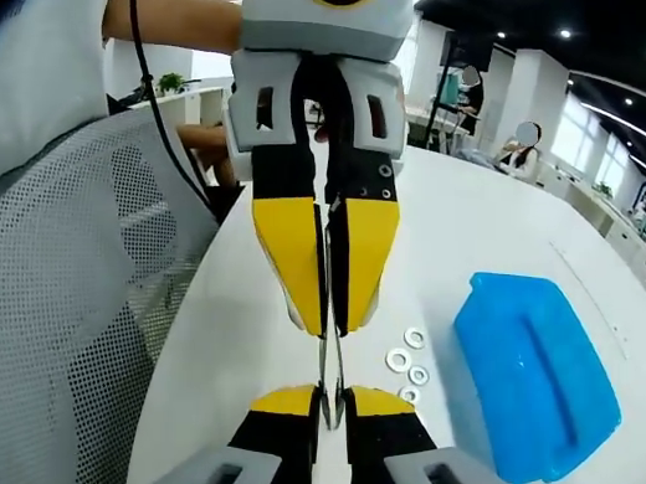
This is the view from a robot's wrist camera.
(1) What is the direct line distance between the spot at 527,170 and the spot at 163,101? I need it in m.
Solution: about 3.736 m
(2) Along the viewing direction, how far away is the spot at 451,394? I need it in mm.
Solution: about 147 mm
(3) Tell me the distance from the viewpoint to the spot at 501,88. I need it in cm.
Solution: about 319.9 cm
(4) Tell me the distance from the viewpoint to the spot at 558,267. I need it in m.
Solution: about 0.314 m
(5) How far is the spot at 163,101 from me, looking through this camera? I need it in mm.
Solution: about 2276 mm
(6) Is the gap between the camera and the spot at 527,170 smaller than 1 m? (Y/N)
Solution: N
